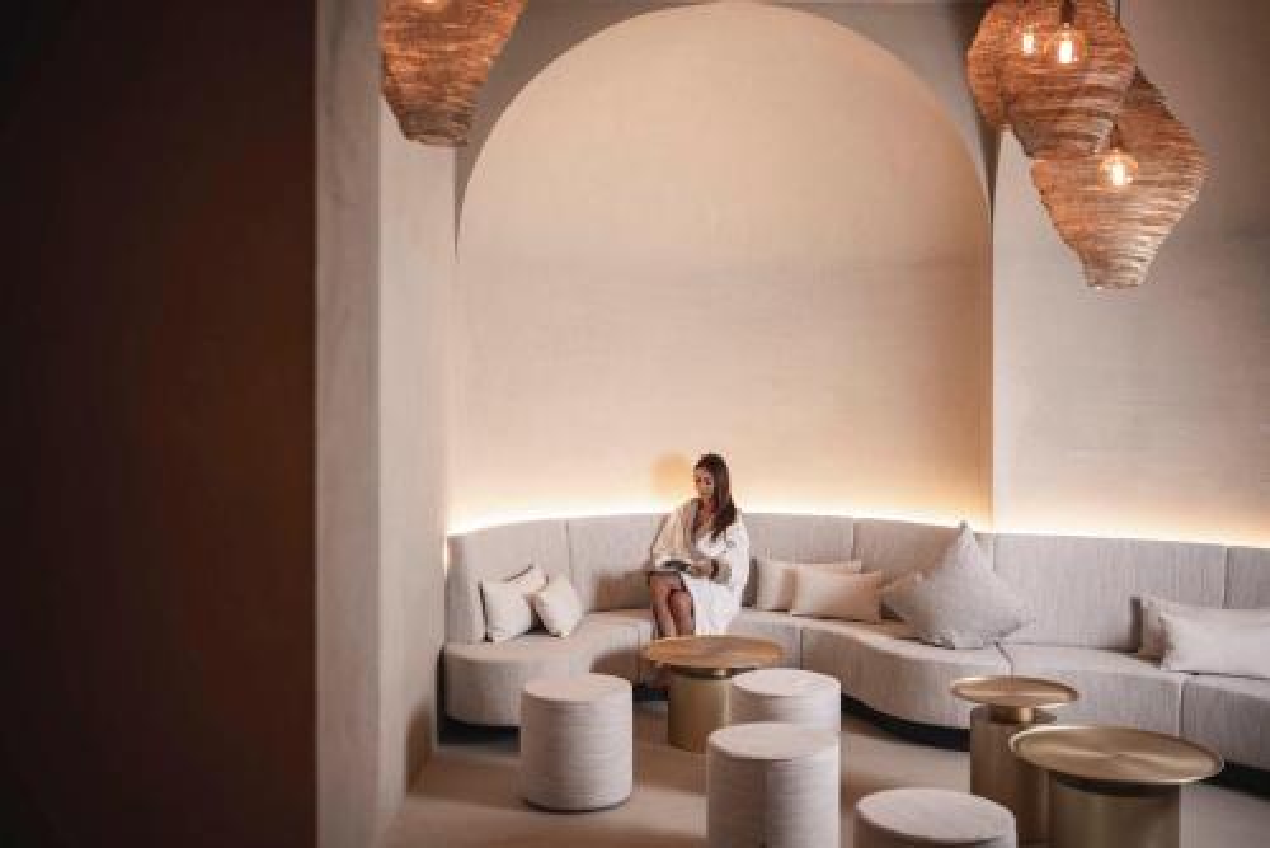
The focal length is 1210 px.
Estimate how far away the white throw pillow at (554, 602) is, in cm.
656.6
